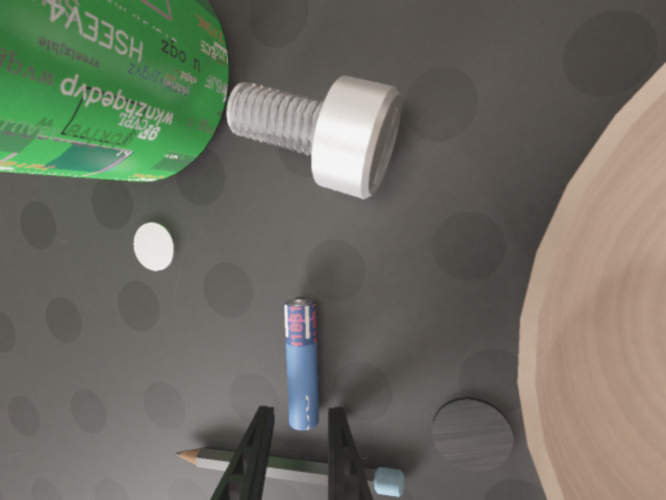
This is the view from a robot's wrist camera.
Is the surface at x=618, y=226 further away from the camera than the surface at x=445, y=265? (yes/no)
No
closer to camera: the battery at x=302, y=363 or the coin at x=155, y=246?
The battery
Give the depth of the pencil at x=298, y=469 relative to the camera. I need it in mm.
131 millimetres
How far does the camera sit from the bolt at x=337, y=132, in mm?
89 millimetres
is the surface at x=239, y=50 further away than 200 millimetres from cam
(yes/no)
No
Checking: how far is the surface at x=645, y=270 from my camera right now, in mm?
96 millimetres
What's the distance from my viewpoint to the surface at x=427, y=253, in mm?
116 millimetres
